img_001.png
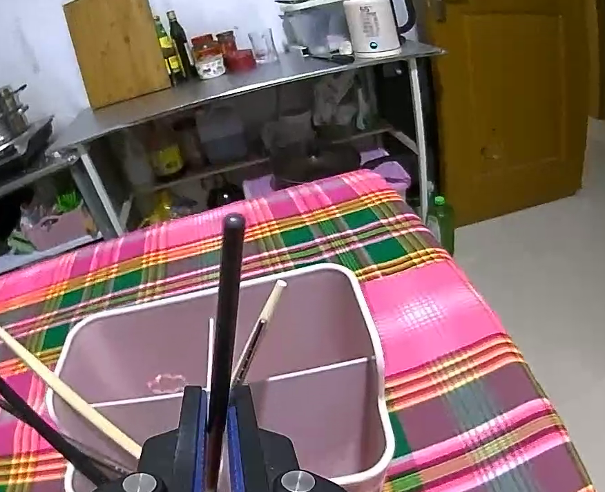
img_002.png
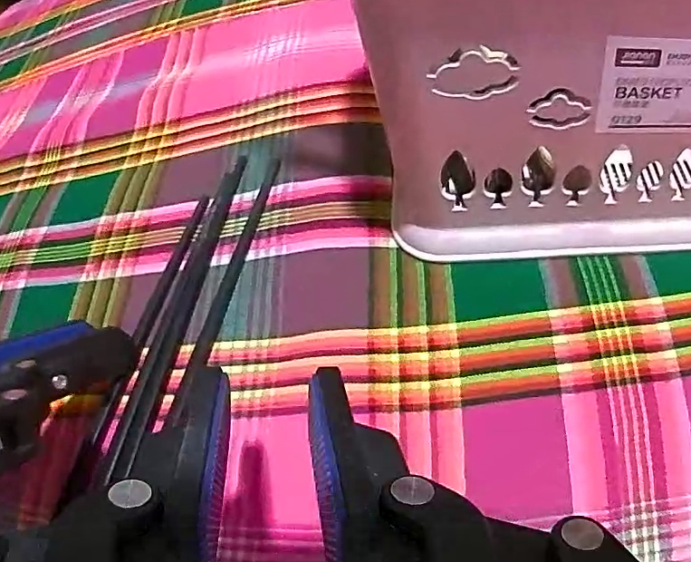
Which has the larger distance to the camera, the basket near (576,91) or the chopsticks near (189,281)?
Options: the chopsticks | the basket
the chopsticks
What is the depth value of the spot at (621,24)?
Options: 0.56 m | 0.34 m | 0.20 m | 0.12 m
0.12 m
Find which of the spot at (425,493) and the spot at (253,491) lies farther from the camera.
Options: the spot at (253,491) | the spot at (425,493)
the spot at (253,491)
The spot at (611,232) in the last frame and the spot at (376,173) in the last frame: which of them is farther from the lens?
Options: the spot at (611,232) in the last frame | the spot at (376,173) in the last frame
the spot at (376,173) in the last frame
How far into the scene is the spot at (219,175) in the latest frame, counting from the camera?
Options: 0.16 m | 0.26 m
0.26 m
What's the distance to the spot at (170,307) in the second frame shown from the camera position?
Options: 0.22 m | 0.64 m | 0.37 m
0.22 m
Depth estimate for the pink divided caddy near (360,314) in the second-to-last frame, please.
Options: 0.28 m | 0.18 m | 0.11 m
0.18 m
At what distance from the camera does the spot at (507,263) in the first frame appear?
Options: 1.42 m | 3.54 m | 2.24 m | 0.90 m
1.42 m
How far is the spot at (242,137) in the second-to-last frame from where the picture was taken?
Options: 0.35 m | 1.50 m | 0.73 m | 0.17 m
1.50 m
